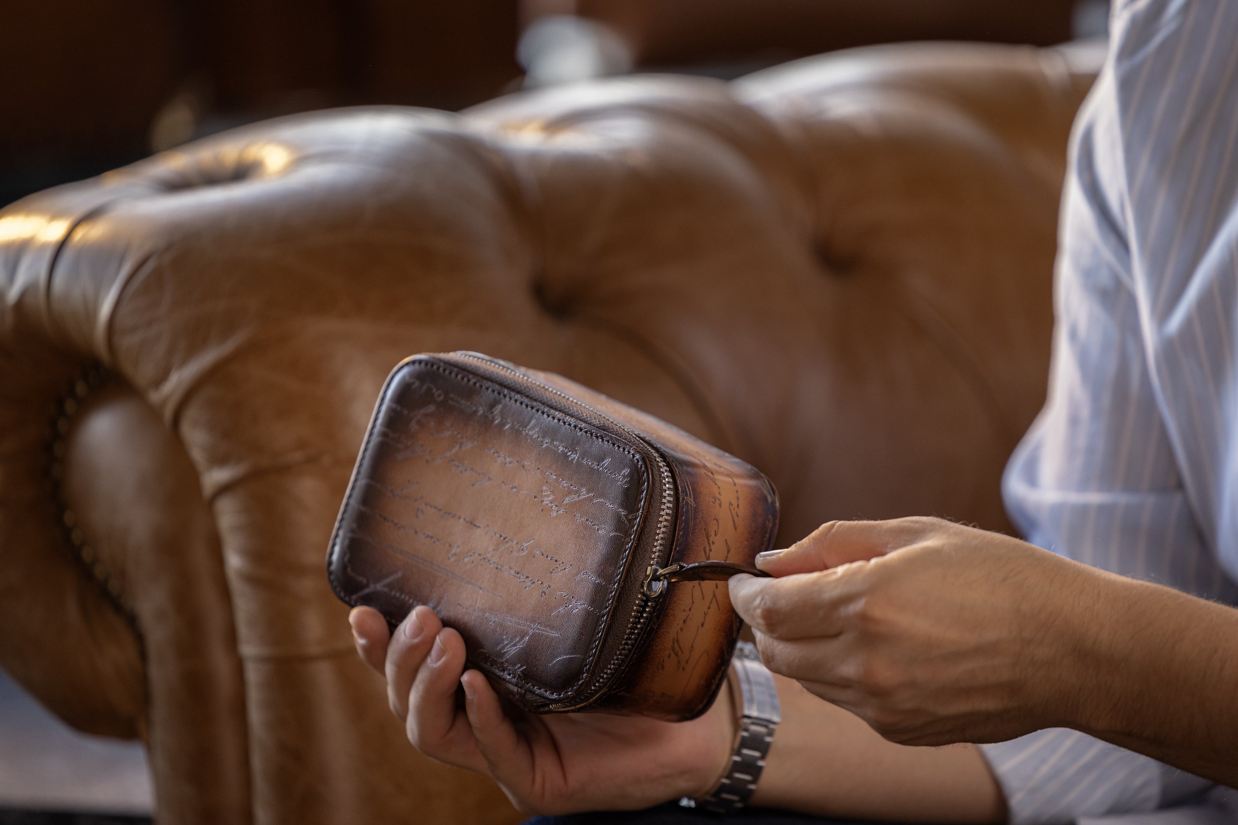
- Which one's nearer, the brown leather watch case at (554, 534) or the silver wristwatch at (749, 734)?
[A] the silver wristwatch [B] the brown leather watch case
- [B] the brown leather watch case
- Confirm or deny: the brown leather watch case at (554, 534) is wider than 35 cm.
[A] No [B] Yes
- [A] No
